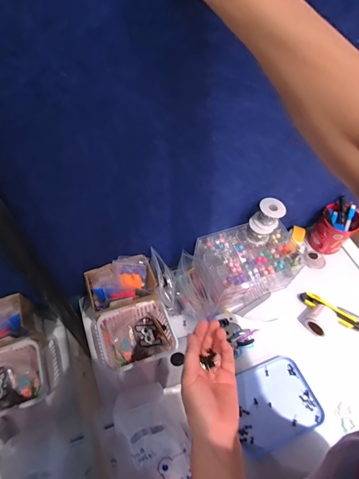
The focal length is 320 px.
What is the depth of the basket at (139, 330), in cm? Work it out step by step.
Opposite edges: (97, 346), (170, 323)
Actual size ≈ 17.6 cm
Apparent size = √((170 - 97)² + (346 - 323)²) = 77 px
Depth = focal length · actual size / apparent size = 320 · 17.6 / 77 = 73.1 cm
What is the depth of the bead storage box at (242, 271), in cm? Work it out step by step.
Opposite edges: (209, 272), (290, 234)
Actual size ≈ 22.3 cm
Apparent size = √((290 - 209)² + (272 - 234)²) = 89 px
Depth = focal length · actual size / apparent size = 320 · 22.3 / 89 = 80.2 cm
